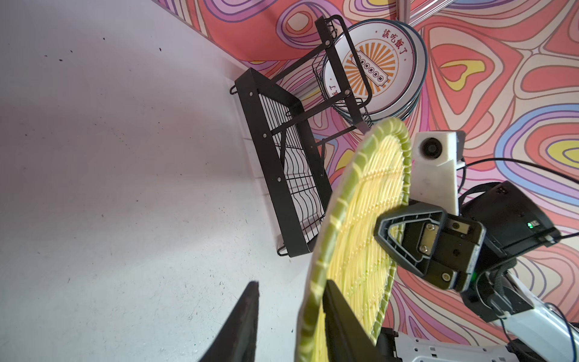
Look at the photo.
The estimated depth of point <212, 42> from the camera is 0.512 m.
Relative to the camera, point <495, 289> sits at a depth of 0.243 m.
Seen from the camera, point <169, 338> lies at a depth of 0.227 m.
